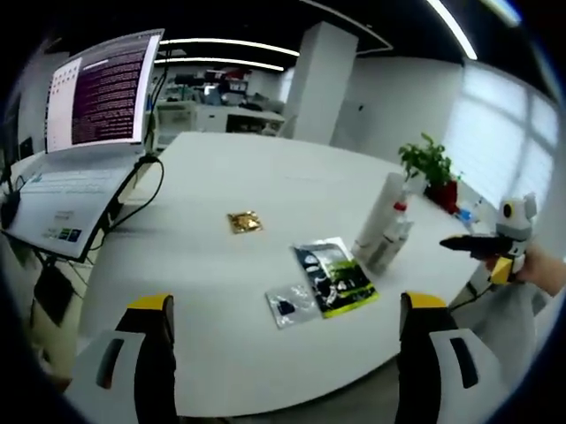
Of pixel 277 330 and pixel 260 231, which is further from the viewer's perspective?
pixel 260 231

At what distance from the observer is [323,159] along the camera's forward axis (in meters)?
0.944

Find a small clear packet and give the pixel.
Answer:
(290,305)

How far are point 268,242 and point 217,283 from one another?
131 millimetres

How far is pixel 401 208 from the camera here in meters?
0.319

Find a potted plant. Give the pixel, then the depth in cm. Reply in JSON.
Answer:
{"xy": [431, 163], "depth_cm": 80.0}

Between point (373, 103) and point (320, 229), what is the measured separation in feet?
11.051

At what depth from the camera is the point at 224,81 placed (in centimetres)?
397.2

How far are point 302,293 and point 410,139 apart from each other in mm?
2895

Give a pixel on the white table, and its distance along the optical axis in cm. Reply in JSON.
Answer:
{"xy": [265, 177], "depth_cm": 59.9}

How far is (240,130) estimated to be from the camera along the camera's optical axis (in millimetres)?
3082

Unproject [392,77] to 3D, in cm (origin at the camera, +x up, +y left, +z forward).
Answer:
(230.0, -181.0, 222.2)

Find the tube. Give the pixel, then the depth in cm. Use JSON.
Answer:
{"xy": [380, 210], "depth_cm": 30.1}

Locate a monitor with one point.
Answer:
[102, 88]

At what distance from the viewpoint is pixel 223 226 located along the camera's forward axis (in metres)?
0.360

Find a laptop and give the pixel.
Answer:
(62, 199)

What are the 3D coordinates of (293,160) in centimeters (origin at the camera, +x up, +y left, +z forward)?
(22.5, -2.8, 81.4)

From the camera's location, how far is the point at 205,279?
25.2 cm

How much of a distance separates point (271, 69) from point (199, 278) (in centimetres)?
633.6

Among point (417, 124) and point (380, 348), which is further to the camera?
point (417, 124)

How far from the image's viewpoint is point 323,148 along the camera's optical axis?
3.871ft

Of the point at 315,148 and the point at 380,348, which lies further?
the point at 315,148

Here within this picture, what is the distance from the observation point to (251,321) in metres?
0.216
